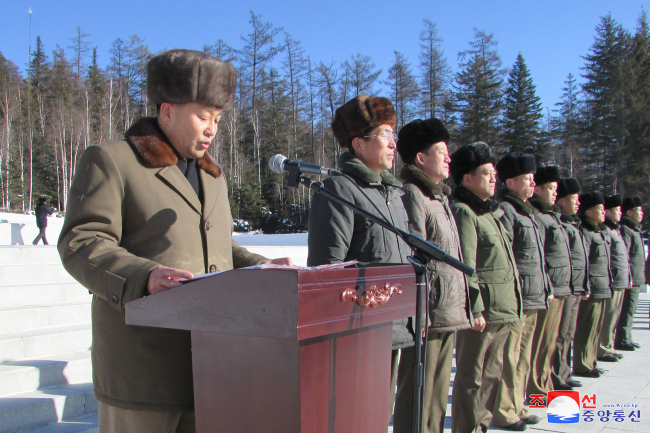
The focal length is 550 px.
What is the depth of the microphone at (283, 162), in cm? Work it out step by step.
Edges: (269, 168), (339, 171)
Actual span parallel to the image plane ≈ 23.9 cm
Span in the image = √((339 - 269)² + (171 - 168)²) = 70 px
Distance = focal length × actual span / span in the image = 550 × 23.9 / 70 = 187.8 cm
